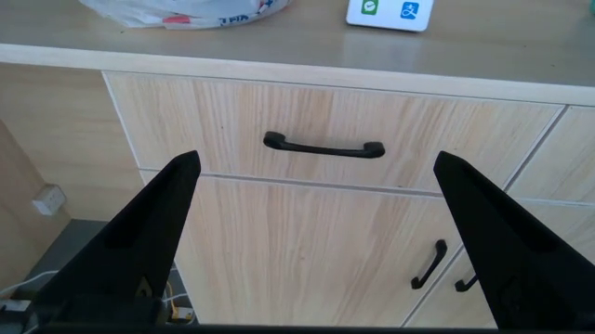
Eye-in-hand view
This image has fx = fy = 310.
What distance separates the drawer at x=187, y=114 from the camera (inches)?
12.8 inches
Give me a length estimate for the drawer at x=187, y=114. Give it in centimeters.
43.4 centimeters
